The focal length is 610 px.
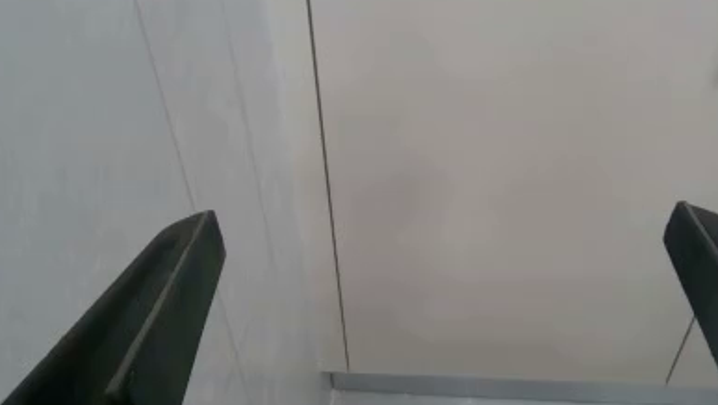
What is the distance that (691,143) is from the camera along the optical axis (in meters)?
0.590

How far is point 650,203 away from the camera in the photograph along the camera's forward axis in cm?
63.5

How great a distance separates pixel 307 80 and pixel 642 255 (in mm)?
426

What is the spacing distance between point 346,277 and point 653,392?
507 millimetres

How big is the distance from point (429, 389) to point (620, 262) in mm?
322

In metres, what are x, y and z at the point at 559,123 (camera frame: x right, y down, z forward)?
(0.197, -0.077, 0.589)

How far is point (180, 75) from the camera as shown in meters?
0.398

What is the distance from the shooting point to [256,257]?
21.23 inches

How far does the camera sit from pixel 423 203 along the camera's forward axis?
65.4cm

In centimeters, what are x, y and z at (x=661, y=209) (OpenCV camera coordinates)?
(32.8, 0.7, 63.2)

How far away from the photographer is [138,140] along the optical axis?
34.9 cm

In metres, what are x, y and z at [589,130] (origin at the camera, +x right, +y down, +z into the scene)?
(0.228, -0.070, 0.590)

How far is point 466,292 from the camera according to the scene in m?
0.730

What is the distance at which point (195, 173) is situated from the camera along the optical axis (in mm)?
423

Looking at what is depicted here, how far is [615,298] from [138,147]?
59.3cm

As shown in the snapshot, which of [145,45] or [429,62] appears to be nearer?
[145,45]

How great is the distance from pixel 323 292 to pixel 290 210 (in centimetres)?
14.0

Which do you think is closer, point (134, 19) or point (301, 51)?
point (134, 19)

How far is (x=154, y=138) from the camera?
36.7 centimetres

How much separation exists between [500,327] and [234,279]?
406 millimetres

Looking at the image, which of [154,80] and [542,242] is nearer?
[154,80]
